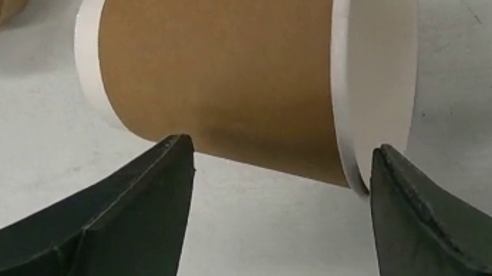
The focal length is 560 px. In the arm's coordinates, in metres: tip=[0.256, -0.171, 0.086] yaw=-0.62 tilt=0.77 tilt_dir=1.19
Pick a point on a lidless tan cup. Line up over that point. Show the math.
Lidless tan cup: pixel (265, 43)
Where the gripper would land: (279, 153)
Gap right in the picture ≈ -0.002 m
Gap up in the picture ≈ 0.030 m
Picture right, in the arm's axes = (cos(yaw), sin(yaw)) = (cos(-0.62), sin(-0.62)) = (0.814, -0.581)
Picture up, in the arm's axes = (-sin(yaw), cos(yaw)) = (0.581, 0.814)
Move = gap right * picture right + gap up * picture up = -0.002 * (0.814, -0.581) + 0.030 * (0.581, 0.814) = (0.016, 0.026) m
Goal = tip + move = (0.256, -0.171) + (0.016, 0.026) = (0.272, -0.145) m
Length of the move = sqrt(0.016^2 + 0.026^2) = 0.031 m
Lined up before moving (within 0.02 m)? 0.031 >= 0.02, so no
